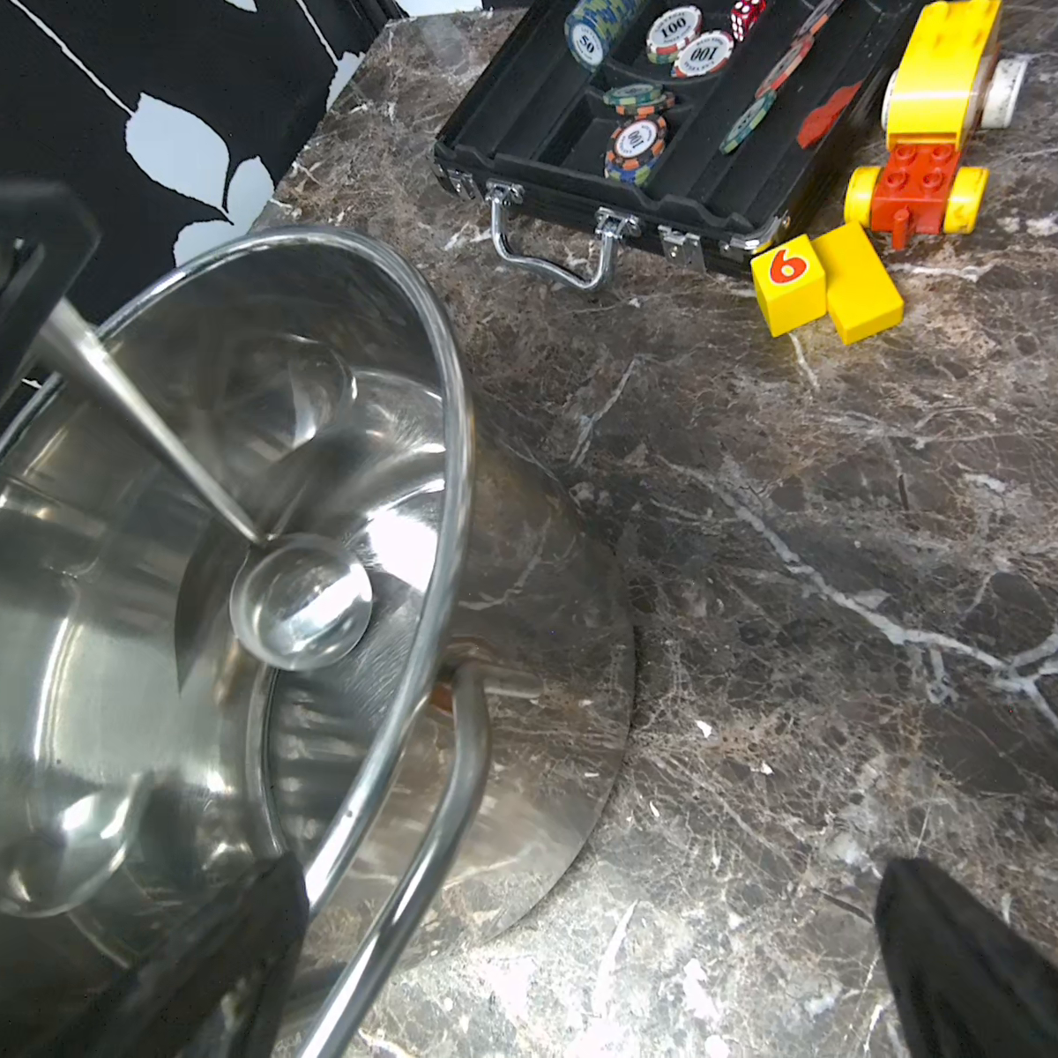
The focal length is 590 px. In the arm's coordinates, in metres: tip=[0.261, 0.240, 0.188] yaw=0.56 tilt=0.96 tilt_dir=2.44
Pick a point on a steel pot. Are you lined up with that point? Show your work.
Steel pot: pixel (65, 674)
Spot straight below the gripper: (754, 859)
Gap right in the image ≈ -0.279 m
Gap up in the image ≈ 0.067 m
Image right, in the arm's axes = (cos(yaw), sin(yaw)) = (cos(0.56), sin(0.56)) = (0.847, 0.531)
Image up, in the arm's axes = (-sin(yaw), cos(yaw)) = (-0.531, 0.847)
Move = gap right × image right + gap up × image up = -0.279 × (0.847, 0.531) + 0.067 × (-0.531, 0.847) = (-0.272, -0.091) m
Goal = tip + move = (0.261, 0.240) + (-0.272, -0.091) = (-0.011, 0.149) m
Distance to move = √((-0.272)² + (-0.091)²) = 0.287 m
Lined up (within 0.02 m)? 0.287 ≥ 0.02, so no
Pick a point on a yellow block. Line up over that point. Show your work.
Yellow block: pixel (865, 302)
Spot straight below the gripper: (754, 859)
Gap right in the image ≈ 0.081 m
Gap up in the image ≈ 0.231 m
Image right, in the arm's axes = (cos(yaw), sin(yaw)) = (cos(0.56), sin(0.56)) = (0.847, 0.531)
Image up, in the arm's axes = (-sin(yaw), cos(yaw)) = (-0.531, 0.847)
Move = gap right × image right + gap up × image up = 0.081 × (0.847, 0.531) + 0.231 × (-0.531, 0.847) = (-0.054, 0.239) m
Goal = tip + move = (0.261, 0.240) + (-0.054, 0.239) = (0.207, 0.479) m
Distance to move = √((-0.054)² + 0.239²) = 0.245 m
Already lined up (within 0.02 m)? 0.245 ≥ 0.02, so no
